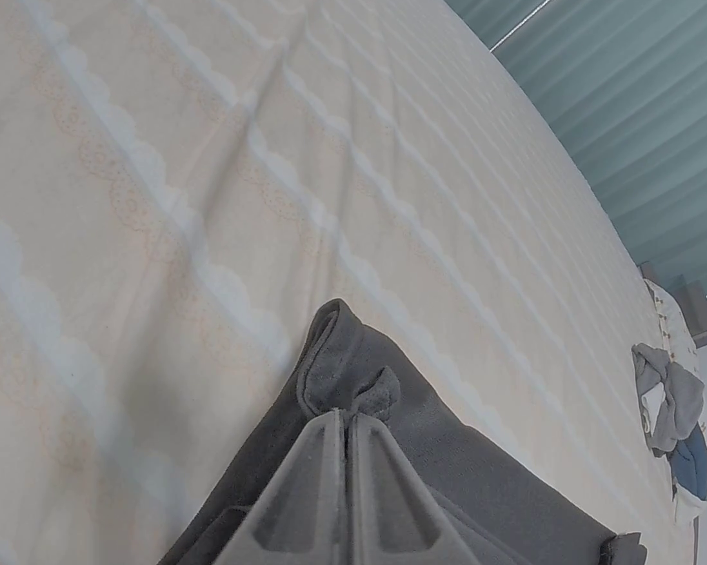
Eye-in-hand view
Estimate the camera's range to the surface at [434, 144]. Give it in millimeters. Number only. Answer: 330
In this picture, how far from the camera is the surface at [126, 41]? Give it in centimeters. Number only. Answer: 14.9
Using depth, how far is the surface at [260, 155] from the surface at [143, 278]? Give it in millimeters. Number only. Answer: 101
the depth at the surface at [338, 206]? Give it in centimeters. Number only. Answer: 21.0
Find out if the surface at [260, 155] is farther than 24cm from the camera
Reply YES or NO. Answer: NO
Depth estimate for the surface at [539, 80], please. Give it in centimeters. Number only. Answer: 118.1
